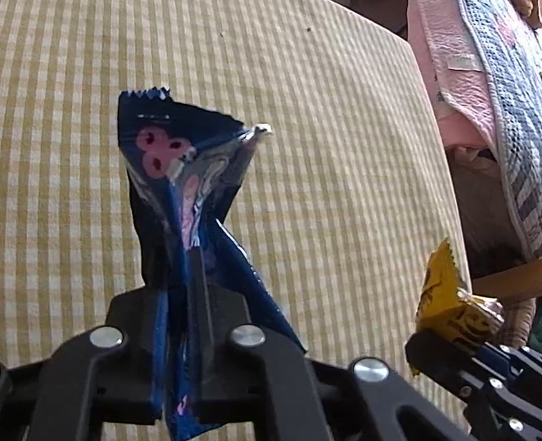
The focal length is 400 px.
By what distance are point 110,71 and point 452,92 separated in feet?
1.394

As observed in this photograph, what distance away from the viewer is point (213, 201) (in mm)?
124

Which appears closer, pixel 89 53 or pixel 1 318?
pixel 1 318

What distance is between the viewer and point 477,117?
1.340 ft

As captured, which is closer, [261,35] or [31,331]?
[31,331]

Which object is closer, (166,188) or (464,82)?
(166,188)

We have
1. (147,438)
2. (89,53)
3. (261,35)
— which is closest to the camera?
(147,438)

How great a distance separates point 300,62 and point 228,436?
25.9 centimetres

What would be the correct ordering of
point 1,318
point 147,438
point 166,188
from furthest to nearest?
1. point 147,438
2. point 1,318
3. point 166,188

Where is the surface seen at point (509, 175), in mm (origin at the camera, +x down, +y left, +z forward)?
(-39, -285, 405)

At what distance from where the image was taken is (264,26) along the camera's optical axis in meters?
0.281

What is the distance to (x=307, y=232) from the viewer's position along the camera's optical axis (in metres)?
0.246

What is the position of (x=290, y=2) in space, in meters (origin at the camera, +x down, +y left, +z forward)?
(-0.186, -0.024, 0.310)

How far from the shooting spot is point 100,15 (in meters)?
0.201

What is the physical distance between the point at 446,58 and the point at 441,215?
29.0 centimetres

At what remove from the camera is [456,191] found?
1.635 feet

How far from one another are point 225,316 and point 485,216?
53.8 centimetres

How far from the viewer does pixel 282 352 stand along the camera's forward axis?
80 mm

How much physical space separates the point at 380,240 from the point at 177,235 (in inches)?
8.10

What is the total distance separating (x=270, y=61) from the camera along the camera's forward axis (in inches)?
10.71

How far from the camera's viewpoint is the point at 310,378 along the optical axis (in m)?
0.073

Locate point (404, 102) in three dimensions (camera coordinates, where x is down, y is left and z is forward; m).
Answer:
(-0.109, -0.135, 0.363)
